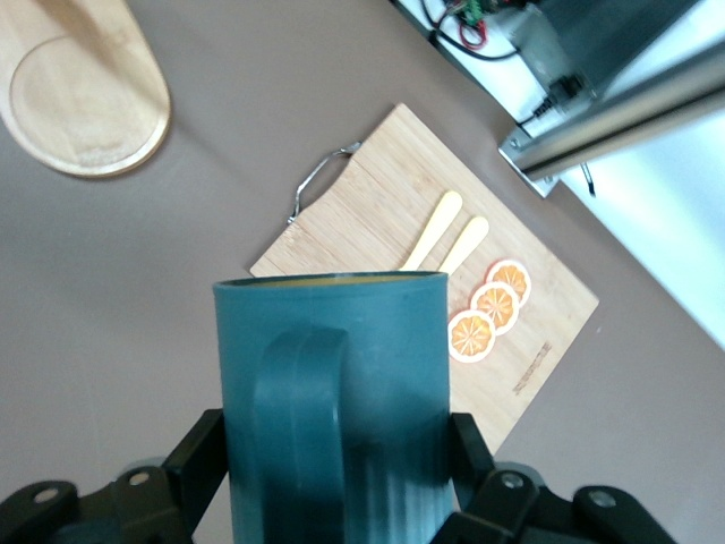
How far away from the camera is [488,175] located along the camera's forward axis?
0.50 metres

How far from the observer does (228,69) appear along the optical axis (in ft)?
1.42

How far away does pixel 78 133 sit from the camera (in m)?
0.39

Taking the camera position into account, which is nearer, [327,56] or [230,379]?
[230,379]

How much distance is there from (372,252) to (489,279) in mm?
134

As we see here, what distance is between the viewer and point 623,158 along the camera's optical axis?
56.5cm

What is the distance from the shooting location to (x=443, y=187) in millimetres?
469

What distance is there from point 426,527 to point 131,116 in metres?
0.42

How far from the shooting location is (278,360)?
0.330 ft

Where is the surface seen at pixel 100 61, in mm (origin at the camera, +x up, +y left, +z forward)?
(195, 241, 395)

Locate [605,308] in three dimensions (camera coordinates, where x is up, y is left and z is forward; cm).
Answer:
(-4.0, -29.6, 53.9)

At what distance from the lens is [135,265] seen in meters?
0.41

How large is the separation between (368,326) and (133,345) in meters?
0.37

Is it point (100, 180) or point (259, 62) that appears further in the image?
point (259, 62)

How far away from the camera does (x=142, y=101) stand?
0.40 metres

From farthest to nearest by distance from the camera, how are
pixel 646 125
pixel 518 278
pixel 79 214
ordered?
pixel 518 278
pixel 79 214
pixel 646 125

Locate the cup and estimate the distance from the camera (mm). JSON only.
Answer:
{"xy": [334, 387], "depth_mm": 96}

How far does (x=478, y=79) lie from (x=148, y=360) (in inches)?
18.41
